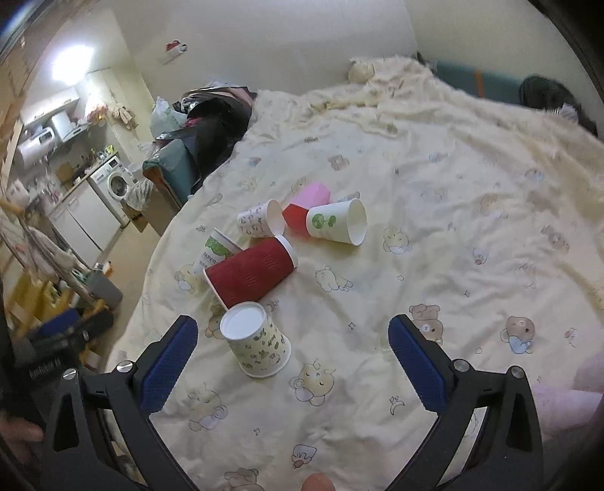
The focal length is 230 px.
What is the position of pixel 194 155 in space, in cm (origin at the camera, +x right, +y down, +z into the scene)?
(-33.8, -33.5, 70.6)

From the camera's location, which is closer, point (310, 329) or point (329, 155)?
point (310, 329)

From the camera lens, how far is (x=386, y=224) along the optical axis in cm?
36.4

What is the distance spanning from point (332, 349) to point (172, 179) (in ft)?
2.10

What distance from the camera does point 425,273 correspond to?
0.949 ft

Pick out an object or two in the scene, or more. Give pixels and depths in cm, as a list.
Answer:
- pink cup (311,194): 42.2 cm
- red ribbed cup (251,276): 32.1 cm
- green-patterned paper cup (258,344): 22.9 cm
- small red cup (296,216): 40.3 cm
- bed sheet (433,233): 32.1 cm
- patterned cup (260,218): 40.3 cm

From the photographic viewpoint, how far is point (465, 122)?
476mm

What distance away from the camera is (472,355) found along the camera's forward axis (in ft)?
0.61

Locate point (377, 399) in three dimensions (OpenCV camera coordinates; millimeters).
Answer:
(90, 156, 198)

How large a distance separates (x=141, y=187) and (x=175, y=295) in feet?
2.29

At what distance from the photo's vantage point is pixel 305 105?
1.08 meters

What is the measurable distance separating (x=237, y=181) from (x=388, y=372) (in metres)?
0.56

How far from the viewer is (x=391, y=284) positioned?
0.985 ft

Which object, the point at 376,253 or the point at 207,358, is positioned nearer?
the point at 207,358

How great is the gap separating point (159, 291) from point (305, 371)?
12.53 inches

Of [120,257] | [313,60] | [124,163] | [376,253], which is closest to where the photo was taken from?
[376,253]

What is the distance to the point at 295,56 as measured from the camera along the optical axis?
118.1 centimetres

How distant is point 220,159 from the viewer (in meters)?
0.86
